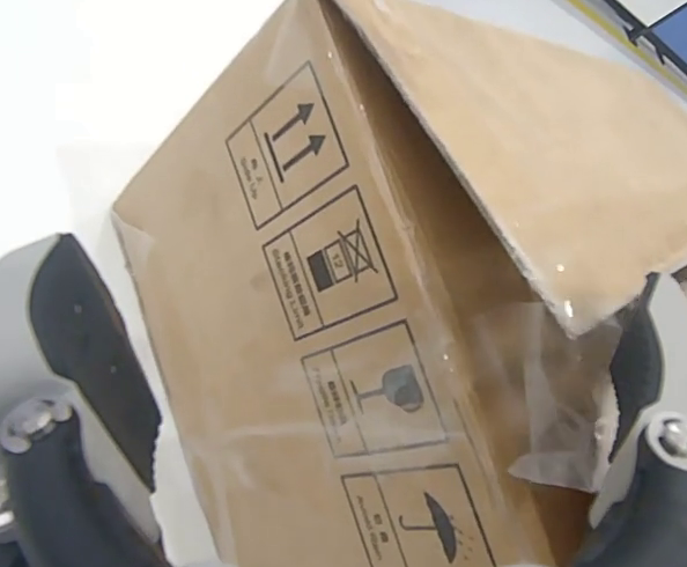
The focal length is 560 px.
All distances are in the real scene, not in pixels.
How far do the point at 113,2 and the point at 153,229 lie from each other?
0.155 meters

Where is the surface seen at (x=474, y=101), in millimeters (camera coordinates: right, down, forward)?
(38, -52, 155)

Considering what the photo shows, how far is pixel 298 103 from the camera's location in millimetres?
154

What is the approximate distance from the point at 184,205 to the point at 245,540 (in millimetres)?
132

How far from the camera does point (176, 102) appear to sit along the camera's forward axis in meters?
0.303

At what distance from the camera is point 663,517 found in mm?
71

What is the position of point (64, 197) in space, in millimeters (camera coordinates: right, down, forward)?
(-126, -39, 250)

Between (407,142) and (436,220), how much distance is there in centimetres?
2.3

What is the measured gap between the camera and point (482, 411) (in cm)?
13.6

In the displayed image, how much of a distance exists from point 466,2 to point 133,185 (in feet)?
7.389

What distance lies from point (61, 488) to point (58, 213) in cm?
20.0

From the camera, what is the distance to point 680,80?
3.882 meters

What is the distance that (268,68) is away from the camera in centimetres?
15.9

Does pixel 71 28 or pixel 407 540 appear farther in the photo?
pixel 71 28

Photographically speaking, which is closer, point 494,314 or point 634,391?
point 634,391

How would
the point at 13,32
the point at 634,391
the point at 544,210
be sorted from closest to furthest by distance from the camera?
the point at 634,391
the point at 544,210
the point at 13,32

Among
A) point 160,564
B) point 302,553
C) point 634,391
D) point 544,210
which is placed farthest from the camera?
point 302,553

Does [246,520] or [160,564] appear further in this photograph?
[246,520]

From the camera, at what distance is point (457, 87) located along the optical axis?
0.501ft

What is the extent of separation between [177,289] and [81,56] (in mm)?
145

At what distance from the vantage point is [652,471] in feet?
0.251

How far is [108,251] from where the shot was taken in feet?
0.834

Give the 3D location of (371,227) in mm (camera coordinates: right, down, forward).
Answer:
(8, -15, 146)
